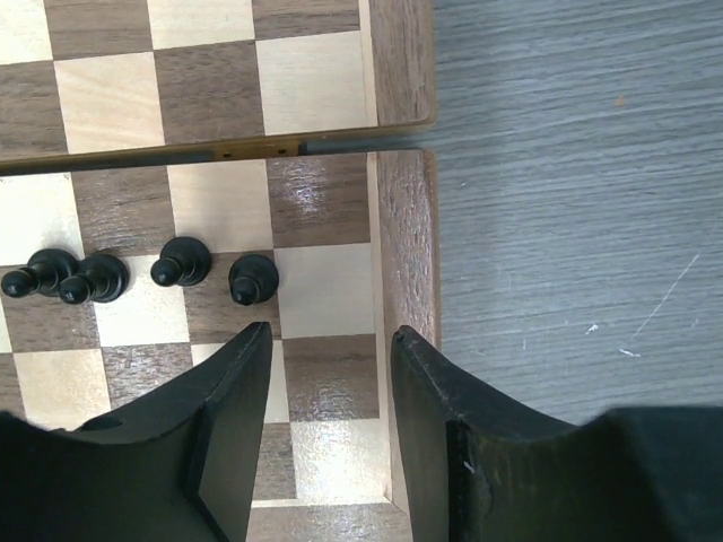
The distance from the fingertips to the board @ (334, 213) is 3.8 cm.
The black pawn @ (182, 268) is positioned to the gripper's left.
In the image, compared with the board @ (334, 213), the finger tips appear lower.
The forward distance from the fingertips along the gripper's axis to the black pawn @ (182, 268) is 1.3 cm.
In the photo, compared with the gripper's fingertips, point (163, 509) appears lower.
